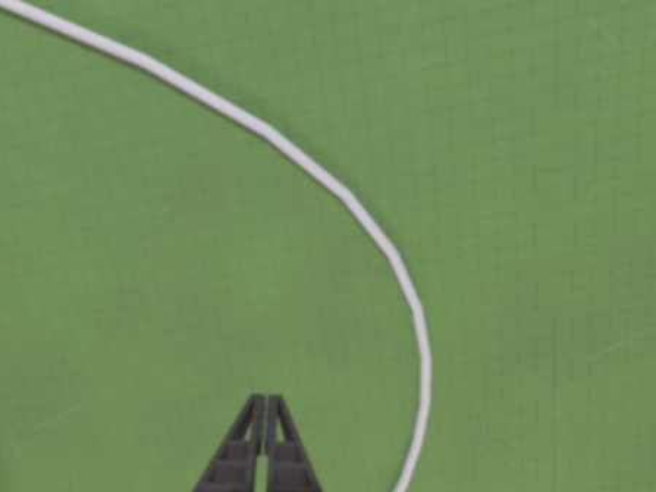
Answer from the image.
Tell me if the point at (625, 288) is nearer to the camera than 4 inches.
No.
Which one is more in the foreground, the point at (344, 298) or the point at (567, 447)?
The point at (344, 298) is in front.
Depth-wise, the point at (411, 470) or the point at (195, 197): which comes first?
Going with the point at (195, 197).
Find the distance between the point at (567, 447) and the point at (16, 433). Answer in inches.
My estimate is 11.2 inches.
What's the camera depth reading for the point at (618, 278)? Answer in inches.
Estimated at 9.4 inches.
